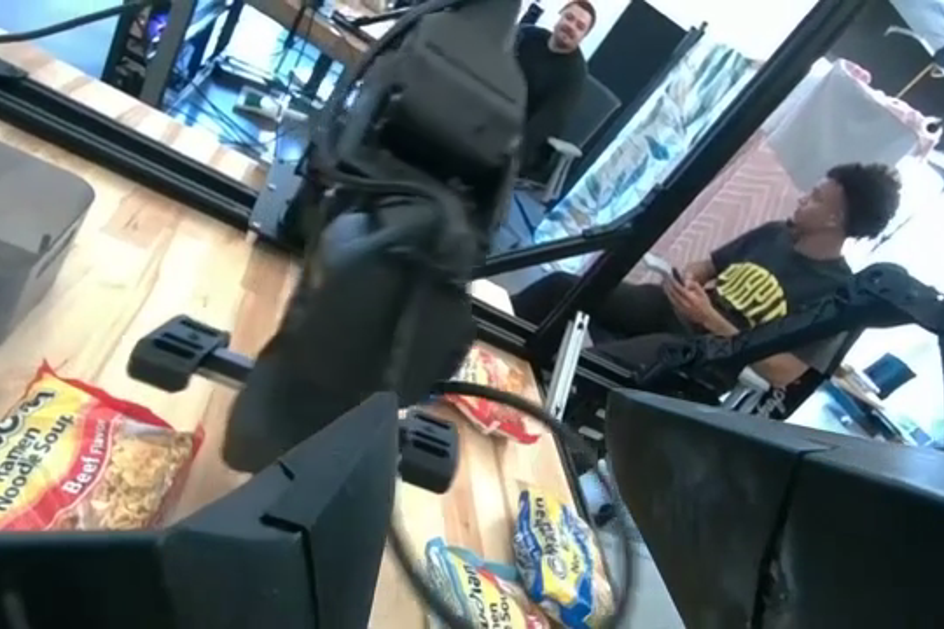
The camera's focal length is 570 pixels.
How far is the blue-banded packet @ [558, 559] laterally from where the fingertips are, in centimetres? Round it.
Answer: 8 centimetres to the right to line up with the blue-banded packet @ [558, 559].
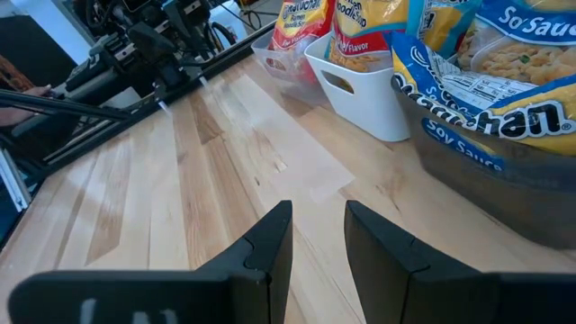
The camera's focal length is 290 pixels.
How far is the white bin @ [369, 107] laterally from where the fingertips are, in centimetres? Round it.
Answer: 6 centimetres to the right to line up with the white bin @ [369, 107].
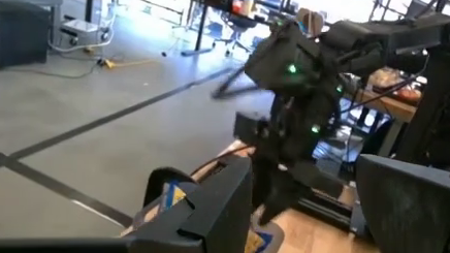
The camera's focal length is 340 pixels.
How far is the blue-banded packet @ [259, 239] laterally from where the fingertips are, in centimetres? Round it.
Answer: 3 centimetres to the left to line up with the blue-banded packet @ [259, 239].
